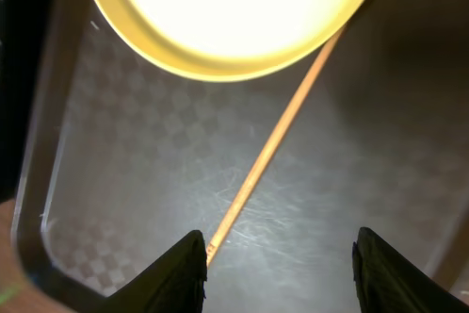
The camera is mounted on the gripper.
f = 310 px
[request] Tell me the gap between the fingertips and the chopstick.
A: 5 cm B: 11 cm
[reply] B: 11 cm
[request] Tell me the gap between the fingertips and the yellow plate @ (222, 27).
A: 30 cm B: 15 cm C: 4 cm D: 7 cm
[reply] B: 15 cm
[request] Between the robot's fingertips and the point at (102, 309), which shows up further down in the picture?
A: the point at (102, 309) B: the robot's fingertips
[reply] A: the point at (102, 309)
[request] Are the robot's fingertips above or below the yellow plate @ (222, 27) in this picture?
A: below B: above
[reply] A: below
